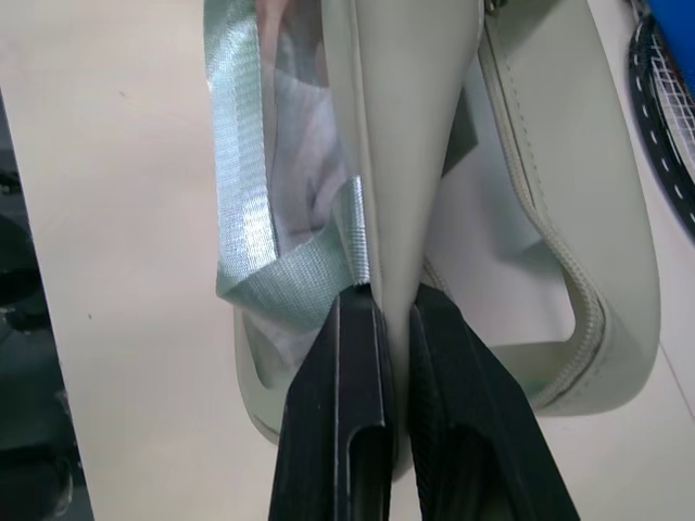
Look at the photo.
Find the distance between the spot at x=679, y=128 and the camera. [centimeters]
Approx. 39.7 cm
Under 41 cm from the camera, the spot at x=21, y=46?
Yep
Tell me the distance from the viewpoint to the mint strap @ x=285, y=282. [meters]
Approx. 0.112 m
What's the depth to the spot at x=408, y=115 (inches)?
Approx. 3.1 in
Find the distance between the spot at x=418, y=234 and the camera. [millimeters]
Approx. 79 mm
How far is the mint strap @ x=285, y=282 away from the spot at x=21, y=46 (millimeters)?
Approx. 216 mm
